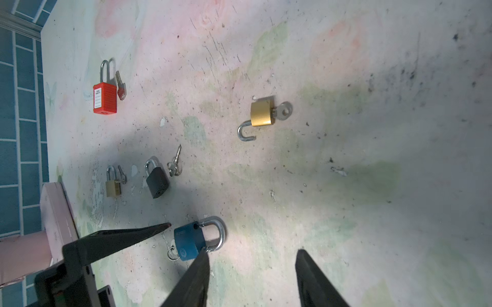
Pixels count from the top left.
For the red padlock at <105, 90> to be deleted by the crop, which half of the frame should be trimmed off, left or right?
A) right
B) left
B) left

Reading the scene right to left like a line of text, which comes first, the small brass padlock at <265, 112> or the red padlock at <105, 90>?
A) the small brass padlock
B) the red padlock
A) the small brass padlock

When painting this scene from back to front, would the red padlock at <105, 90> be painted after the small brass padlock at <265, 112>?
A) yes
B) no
B) no

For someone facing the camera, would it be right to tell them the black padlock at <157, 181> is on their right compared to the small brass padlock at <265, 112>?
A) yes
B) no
A) yes

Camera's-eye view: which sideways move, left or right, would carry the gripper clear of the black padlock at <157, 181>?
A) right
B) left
A) right

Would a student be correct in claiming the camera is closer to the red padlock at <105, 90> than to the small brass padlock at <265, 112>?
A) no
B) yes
A) no

